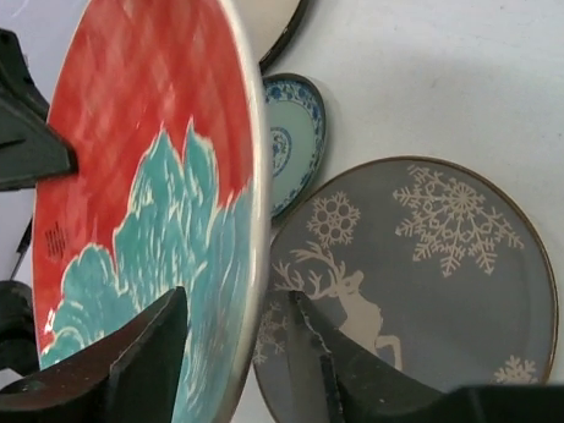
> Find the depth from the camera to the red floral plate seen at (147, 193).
About 0.214 m
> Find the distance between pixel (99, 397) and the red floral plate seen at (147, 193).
About 0.154 m
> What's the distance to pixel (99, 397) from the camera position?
About 0.068 m
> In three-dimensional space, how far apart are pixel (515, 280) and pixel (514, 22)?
About 0.179 m
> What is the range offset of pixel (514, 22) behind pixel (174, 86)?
About 0.136 m
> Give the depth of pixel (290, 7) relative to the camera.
About 0.499 m
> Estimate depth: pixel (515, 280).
About 0.268 m
